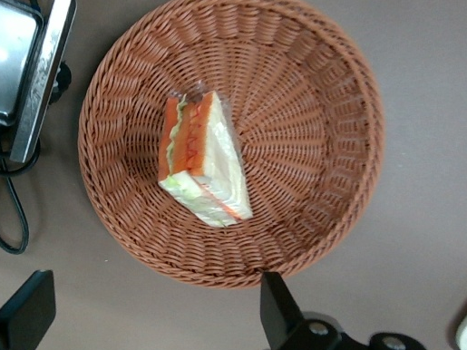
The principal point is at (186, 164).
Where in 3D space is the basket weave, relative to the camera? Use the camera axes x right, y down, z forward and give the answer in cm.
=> (11.2, -8.4, 36.0)
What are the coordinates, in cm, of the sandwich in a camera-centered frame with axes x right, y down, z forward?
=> (1.1, 0.7, 26.0)
